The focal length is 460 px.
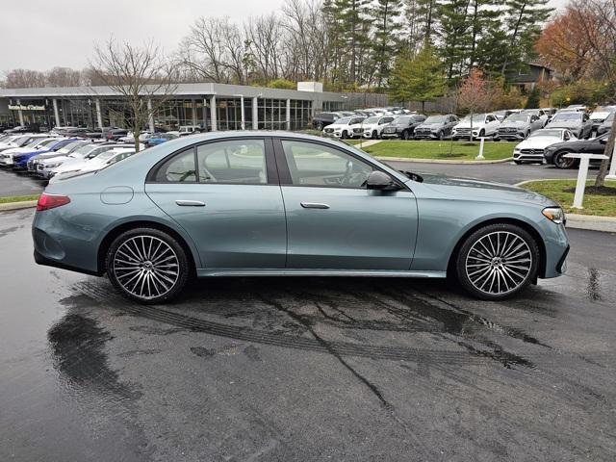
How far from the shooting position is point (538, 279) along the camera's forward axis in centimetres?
506

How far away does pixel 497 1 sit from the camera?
52.0m

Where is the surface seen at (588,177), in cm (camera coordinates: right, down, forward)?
(827, -157, 1352)

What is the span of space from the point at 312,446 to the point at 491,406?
3.74 ft

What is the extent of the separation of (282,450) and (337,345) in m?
1.22

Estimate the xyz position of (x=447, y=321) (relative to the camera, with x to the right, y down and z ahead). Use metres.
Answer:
(1.20, 0.78, 3.95)

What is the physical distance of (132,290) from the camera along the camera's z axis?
14.1ft

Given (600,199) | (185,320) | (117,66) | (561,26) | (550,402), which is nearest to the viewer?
(550,402)

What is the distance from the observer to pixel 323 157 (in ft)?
14.4

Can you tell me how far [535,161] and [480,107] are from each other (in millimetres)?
12329

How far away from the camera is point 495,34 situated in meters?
51.3

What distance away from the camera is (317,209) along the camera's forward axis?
4.14 m

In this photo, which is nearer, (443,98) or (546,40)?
(546,40)

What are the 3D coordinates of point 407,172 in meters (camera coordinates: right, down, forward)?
(1.09, -0.64, 5.02)

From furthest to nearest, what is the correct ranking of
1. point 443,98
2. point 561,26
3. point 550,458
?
point 443,98 > point 561,26 > point 550,458

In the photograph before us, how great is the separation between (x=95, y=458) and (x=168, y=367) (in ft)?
3.06

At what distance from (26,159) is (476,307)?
22429 millimetres

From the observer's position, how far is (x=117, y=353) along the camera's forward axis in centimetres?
342

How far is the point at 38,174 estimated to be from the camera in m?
18.9

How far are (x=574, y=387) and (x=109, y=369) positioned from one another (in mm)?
3122

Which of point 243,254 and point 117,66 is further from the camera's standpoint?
point 117,66

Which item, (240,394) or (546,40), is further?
(546,40)

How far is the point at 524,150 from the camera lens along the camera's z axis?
1844 cm
